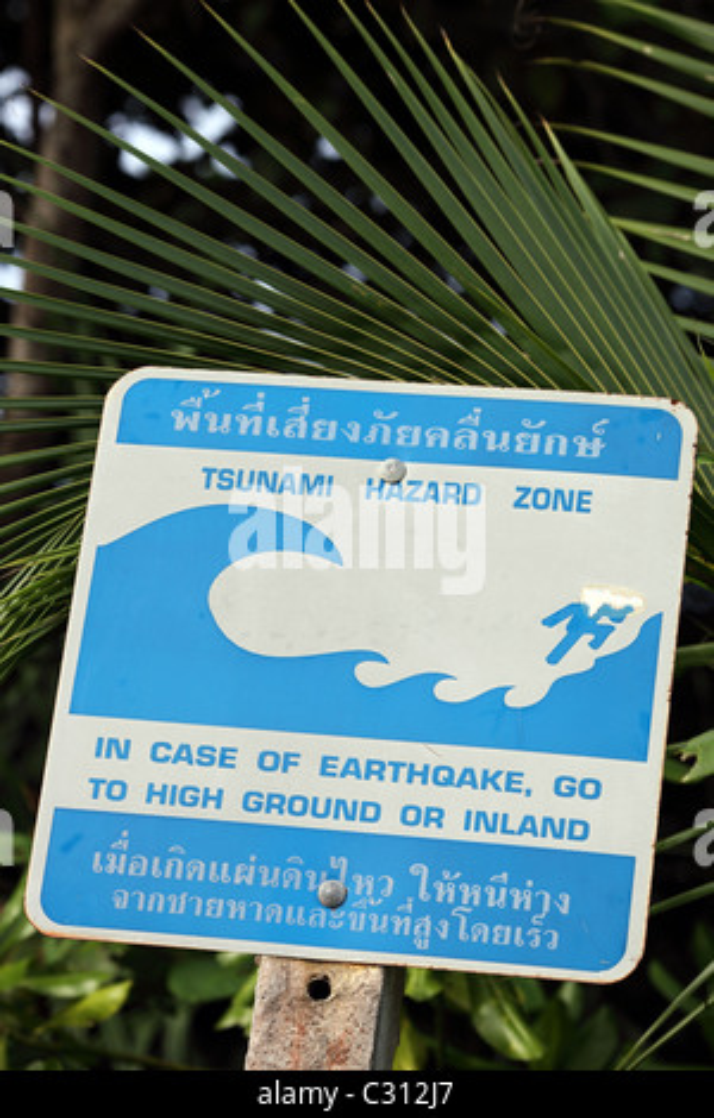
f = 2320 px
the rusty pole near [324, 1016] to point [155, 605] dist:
0.34 m
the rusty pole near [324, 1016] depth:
1.75 m
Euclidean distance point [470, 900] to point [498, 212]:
0.80 m
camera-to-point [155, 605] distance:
1.82 m
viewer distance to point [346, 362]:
2.22 m
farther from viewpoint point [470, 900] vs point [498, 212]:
point [498, 212]
